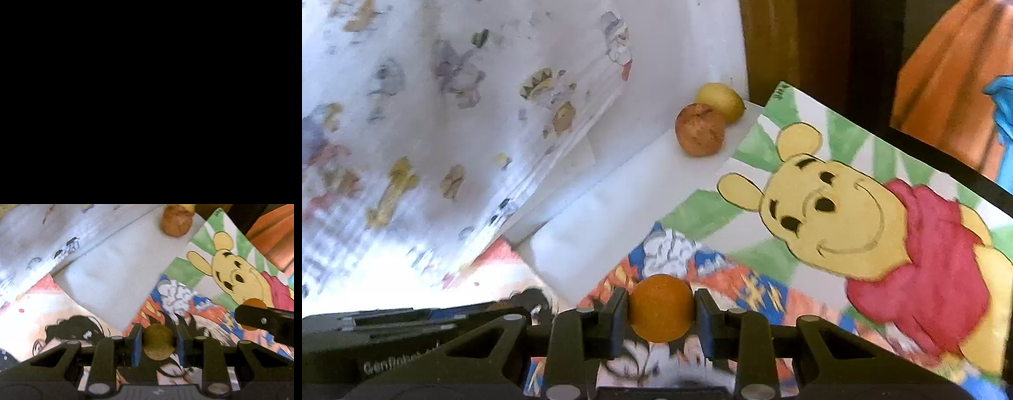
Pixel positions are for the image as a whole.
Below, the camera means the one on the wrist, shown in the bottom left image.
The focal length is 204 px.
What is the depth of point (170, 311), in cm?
29.7
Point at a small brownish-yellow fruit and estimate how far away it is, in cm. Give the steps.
Pixel: (159, 345)
Edges: (159, 323), (159, 360)
Apparent size = 360 - 323 = 37 px
Real size ~ 2.7 cm
Depth = focal length * real size / apparent size = 204 * 2.7 / 37 = 14.9 cm
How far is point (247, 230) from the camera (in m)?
0.66
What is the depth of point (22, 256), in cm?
14.5
